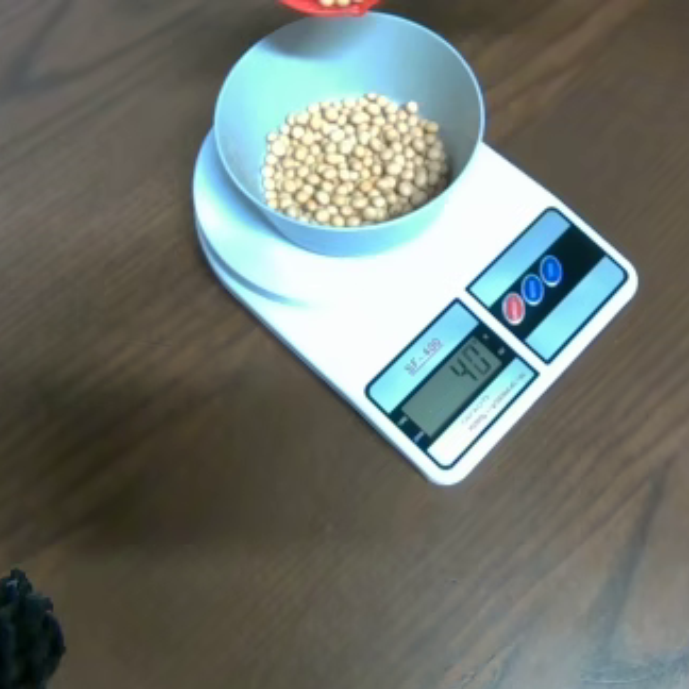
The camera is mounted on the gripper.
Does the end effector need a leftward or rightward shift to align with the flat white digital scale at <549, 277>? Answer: right
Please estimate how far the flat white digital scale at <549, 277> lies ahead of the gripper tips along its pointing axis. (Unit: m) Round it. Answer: 0.27 m
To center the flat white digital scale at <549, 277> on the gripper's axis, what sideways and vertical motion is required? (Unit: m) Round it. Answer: right 0.09 m, then down 0.03 m
